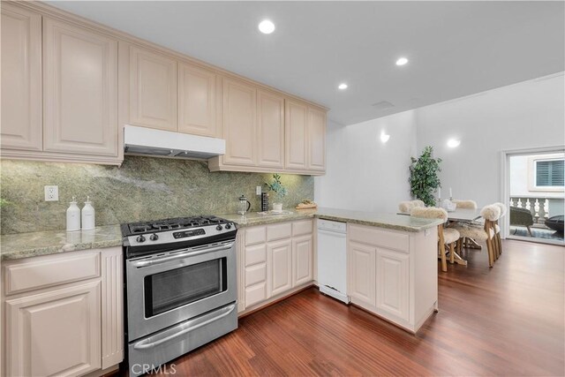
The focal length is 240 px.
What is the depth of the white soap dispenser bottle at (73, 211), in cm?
177.1
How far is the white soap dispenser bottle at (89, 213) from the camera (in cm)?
182.8
